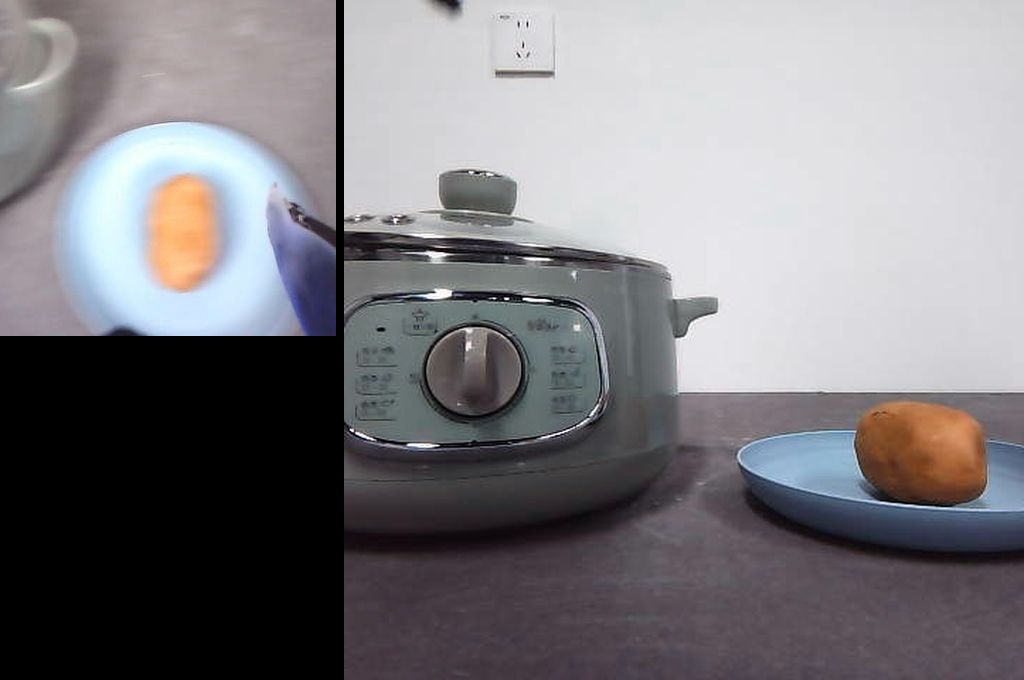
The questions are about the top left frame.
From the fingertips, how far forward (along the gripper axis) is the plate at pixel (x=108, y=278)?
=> ~7.7 inches.
